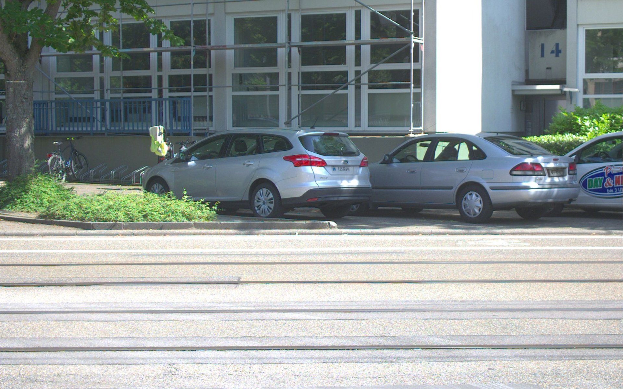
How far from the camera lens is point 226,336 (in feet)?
26.0

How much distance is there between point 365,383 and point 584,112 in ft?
83.7

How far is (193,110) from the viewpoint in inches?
1044

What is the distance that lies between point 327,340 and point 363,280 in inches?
118

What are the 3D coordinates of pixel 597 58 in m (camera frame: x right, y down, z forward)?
(8.00, -3.63, 30.84)

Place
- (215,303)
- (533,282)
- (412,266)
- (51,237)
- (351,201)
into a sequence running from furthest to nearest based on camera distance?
1. (351,201)
2. (51,237)
3. (412,266)
4. (533,282)
5. (215,303)

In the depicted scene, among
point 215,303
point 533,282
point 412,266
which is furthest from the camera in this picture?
point 412,266

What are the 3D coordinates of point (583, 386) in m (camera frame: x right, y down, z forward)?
(1.60, 1.14, 6.50)

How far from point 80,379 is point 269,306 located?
266 centimetres

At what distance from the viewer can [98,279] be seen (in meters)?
10.9

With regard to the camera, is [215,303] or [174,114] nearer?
[215,303]

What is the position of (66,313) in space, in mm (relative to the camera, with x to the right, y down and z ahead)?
(-1954, 984, 8929)

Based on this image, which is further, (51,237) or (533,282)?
(51,237)

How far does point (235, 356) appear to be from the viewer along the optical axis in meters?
7.20

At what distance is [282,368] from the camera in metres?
6.98

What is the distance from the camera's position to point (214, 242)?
14739 millimetres

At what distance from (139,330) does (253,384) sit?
5.96ft

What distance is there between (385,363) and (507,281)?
386 cm

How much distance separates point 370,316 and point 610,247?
6.07 m

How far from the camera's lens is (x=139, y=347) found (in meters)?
7.49

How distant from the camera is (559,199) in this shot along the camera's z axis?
16878 millimetres

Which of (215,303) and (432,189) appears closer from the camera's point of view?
(215,303)

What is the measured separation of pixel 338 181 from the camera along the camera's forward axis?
1695cm
